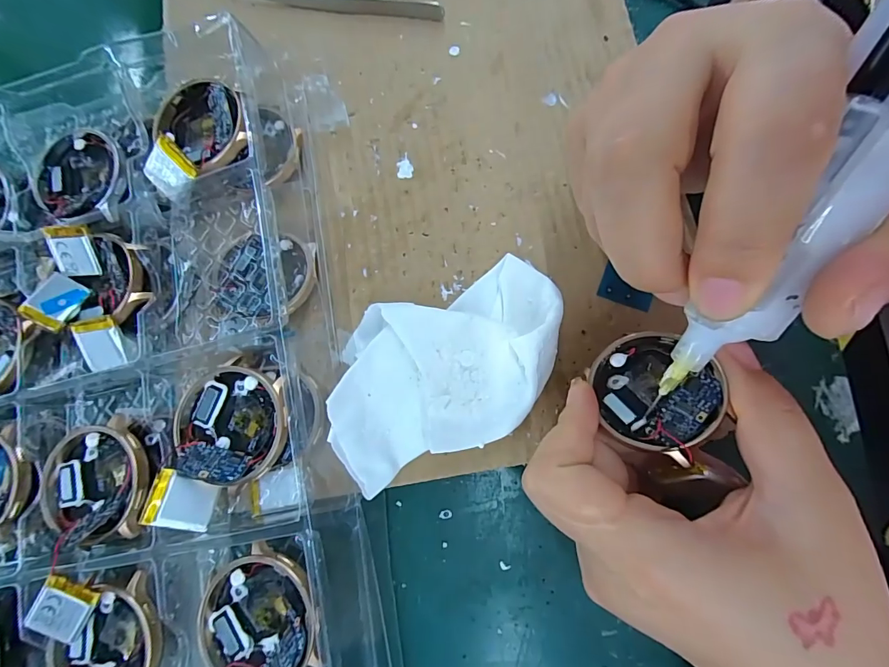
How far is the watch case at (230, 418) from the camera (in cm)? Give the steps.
Edges: (231, 364), (231, 486)
Physical size ≈ 4.7 cm
Size in the image = 486 - 364 = 122 px
Focal length ≈ 420 px
Distance from the camera = focal length × physical size / size in the image = 420 × 4.7 / 122 = 16.2 cm
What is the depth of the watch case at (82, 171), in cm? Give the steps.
Edges: (77, 131), (77, 222)
Physical size ≈ 4.2 cm
Size in the image = 222 - 131 = 91 px
Distance from the camera = focal length × physical size / size in the image = 420 × 4.2 / 91 = 19.4 cm
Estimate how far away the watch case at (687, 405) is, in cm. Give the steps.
Edges: (588, 380), (725, 380)
Physical size ≈ 4.9 cm
Size in the image = 725 - 588 = 137 px
Distance from the camera = focal length × physical size / size in the image = 420 × 4.9 / 137 = 15.0 cm
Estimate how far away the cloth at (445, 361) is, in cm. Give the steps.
Edges: (328, 420), (563, 311)
Physical size ≈ 10.9 cm
Size in the image = √((563 - 328)² + (420 - 311)²) = 259 px
Distance from the camera = focal length × physical size / size in the image = 420 × 10.9 / 259 = 17.7 cm
